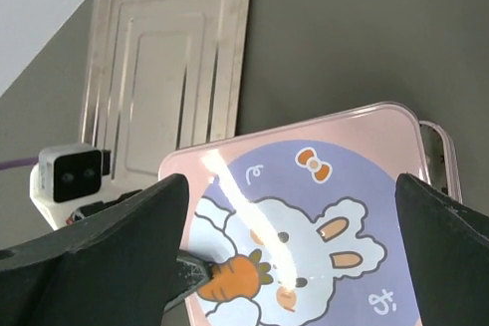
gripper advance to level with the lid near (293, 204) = 4.3 cm.
